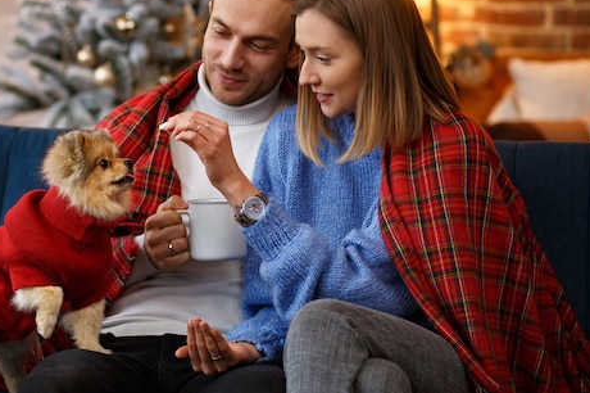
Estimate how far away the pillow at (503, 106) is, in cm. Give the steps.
Edge pixels: (510, 85), (510, 122)
Physical size ≈ 16.3 cm
Apparent size = 122 - 85 = 37 px
Focal length ≈ 1060 px
Distance = focal length * physical size / apparent size = 1060 * 16.3 / 37 = 467.0 cm
